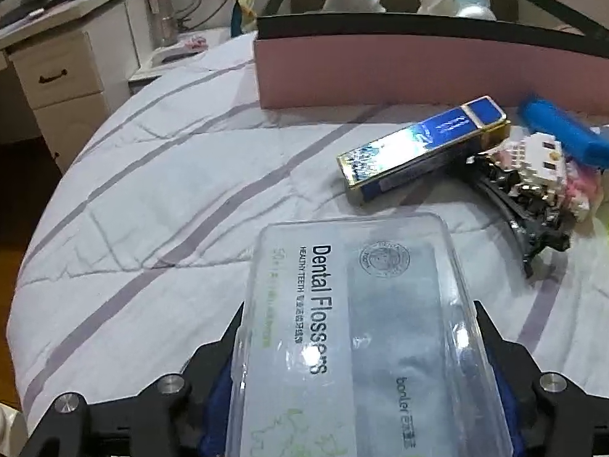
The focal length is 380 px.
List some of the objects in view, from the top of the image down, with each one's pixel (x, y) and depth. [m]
white desk: [158, 63]; 0.986 m
blue gold lipstick box: [379, 166]; 0.158 m

